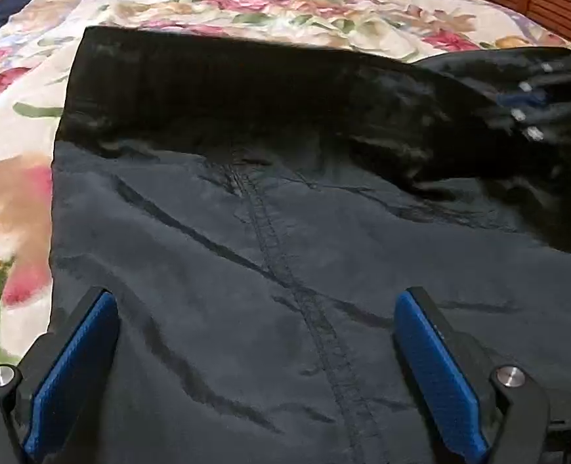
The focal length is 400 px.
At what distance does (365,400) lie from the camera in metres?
0.11

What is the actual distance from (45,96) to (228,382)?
1.336ft

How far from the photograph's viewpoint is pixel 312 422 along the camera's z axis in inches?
4.08

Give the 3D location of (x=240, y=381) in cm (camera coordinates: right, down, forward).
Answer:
(-1.2, 4.4, 11.2)

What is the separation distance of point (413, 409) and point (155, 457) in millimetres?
71

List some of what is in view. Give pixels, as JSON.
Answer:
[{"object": "large black shiny nylon garment", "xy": [298, 247]}]

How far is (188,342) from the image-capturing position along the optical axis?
0.12 m

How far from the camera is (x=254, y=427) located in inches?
3.99

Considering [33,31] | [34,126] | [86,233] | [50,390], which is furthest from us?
[33,31]

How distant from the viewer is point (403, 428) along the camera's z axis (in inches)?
3.96

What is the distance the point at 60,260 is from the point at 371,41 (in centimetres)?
63.3

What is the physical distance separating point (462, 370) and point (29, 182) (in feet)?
1.01

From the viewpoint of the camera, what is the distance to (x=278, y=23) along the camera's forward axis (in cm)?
67.5

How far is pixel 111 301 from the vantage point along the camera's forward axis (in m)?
0.11

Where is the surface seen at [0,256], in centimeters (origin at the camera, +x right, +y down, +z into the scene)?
(-17.8, 2.0, 21.2)

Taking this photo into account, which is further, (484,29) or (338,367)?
(484,29)

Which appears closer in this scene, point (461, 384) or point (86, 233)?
point (461, 384)

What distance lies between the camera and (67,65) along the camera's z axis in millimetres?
438
